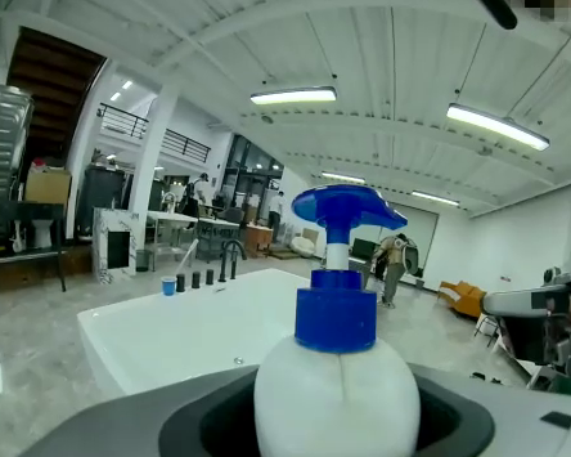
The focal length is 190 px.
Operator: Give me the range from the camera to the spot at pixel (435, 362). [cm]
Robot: about 128.6 centimetres
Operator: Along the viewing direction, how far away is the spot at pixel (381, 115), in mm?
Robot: about 2504 millimetres
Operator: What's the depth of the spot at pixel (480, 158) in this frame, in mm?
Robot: about 2204 millimetres
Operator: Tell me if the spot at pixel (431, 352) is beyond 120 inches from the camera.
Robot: no
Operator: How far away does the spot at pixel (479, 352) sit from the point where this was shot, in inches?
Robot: about 56.2 inches
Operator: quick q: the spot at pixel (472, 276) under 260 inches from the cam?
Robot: yes
